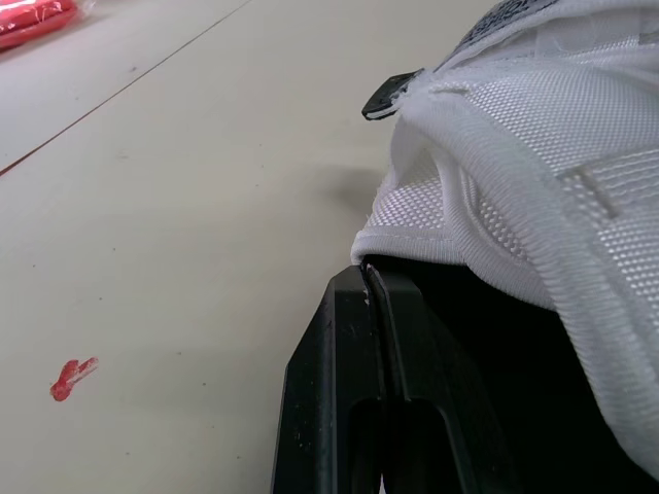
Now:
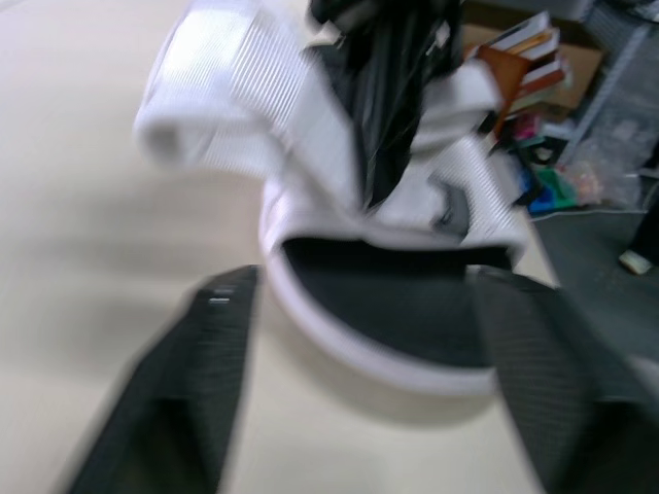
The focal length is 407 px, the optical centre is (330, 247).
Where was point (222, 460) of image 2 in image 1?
on the gripper
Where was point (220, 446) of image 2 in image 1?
on the gripper
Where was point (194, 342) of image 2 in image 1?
on the gripper
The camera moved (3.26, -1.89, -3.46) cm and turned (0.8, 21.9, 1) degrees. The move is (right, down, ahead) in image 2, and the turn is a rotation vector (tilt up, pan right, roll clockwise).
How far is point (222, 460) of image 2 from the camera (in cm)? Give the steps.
Same point in image 1: it moves with the camera, so can't triangulate
Estimated depth ≈ 7.4 cm
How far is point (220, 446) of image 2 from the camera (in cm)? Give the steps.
Same point in image 1: it moves with the camera, so can't triangulate
Estimated depth ≈ 7.1 cm
